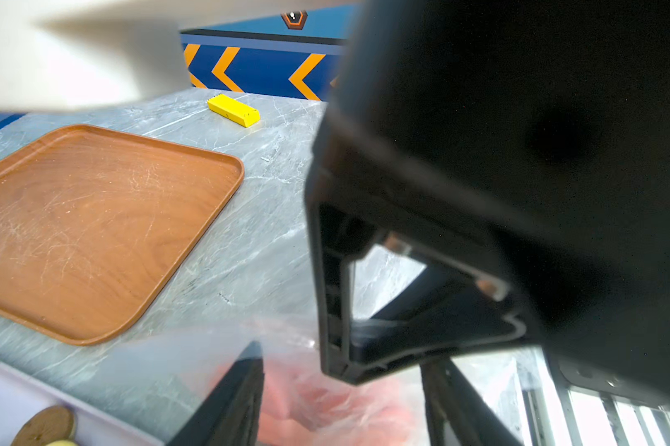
vertically in the picture, does the wooden tray at x=83, y=219 go down or up to reach the yellow block at x=238, y=112?
Answer:
up
quick one: does the yellow block at x=238, y=112 move right or left to get to the wooden tray at x=83, y=219?
Answer:
left
